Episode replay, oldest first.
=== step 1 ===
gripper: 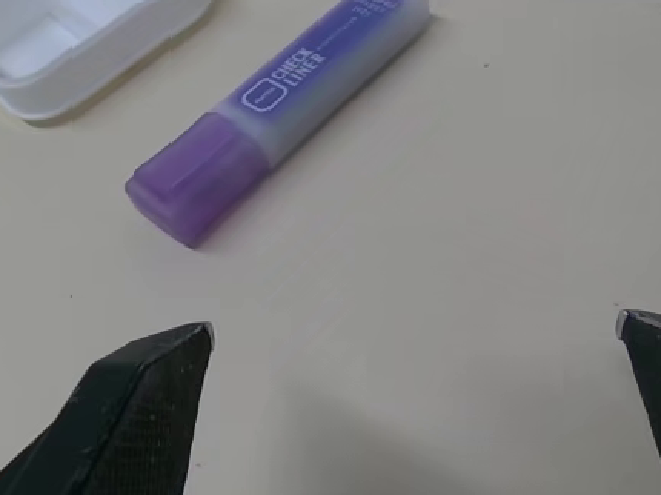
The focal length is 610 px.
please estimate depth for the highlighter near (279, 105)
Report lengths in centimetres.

17.8 centimetres

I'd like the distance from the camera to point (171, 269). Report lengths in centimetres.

16.7 centimetres

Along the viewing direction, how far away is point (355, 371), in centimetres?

13.4 centimetres

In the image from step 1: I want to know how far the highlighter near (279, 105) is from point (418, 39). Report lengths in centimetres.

5.6 centimetres

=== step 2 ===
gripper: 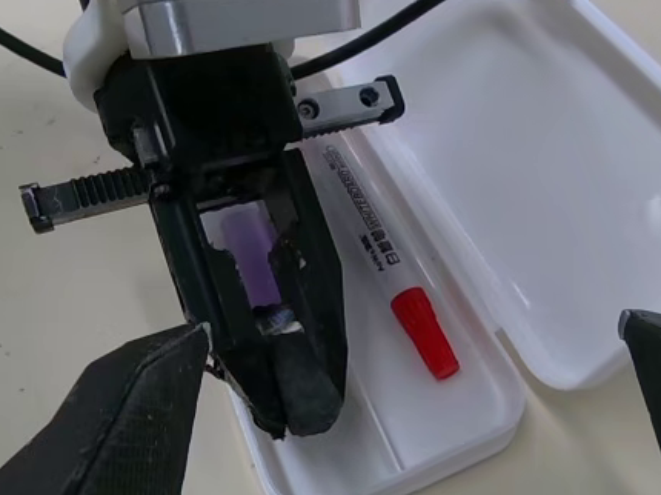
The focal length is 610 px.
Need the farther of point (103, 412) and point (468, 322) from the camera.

point (468, 322)

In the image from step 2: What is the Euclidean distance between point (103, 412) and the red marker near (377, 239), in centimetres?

17.4 centimetres

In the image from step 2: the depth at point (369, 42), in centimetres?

22.0 centimetres

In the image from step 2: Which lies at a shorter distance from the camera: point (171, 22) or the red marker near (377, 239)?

point (171, 22)

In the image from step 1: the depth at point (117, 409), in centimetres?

6.8 centimetres

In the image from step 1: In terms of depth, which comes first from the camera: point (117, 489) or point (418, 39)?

point (117, 489)

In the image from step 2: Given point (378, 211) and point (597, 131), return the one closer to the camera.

point (597, 131)

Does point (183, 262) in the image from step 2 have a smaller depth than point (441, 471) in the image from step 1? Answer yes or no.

no

